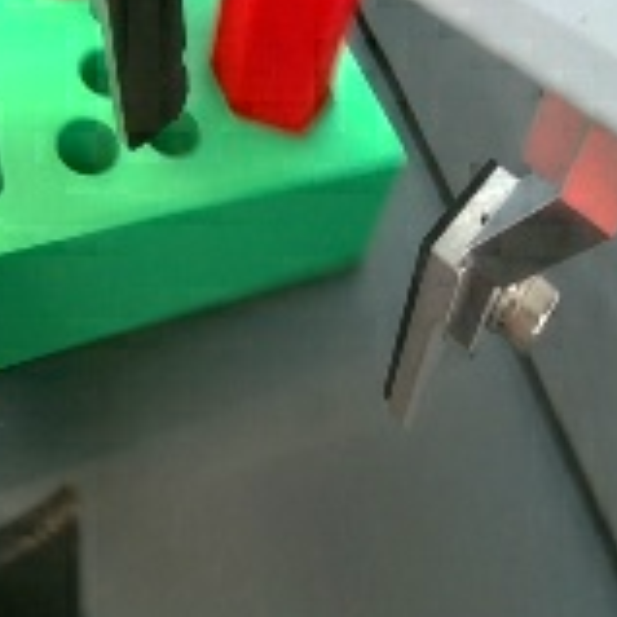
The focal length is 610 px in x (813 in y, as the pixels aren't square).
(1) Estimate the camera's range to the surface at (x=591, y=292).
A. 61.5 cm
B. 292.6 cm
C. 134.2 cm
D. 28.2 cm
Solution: D
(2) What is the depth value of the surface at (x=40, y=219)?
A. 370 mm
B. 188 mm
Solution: B
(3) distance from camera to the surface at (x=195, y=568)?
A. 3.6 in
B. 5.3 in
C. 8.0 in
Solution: C
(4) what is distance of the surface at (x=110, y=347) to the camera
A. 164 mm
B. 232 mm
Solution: B
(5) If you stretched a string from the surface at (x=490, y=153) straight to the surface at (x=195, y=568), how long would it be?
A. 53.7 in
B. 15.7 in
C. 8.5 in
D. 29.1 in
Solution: C
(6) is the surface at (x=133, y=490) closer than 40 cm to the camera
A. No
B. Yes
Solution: B
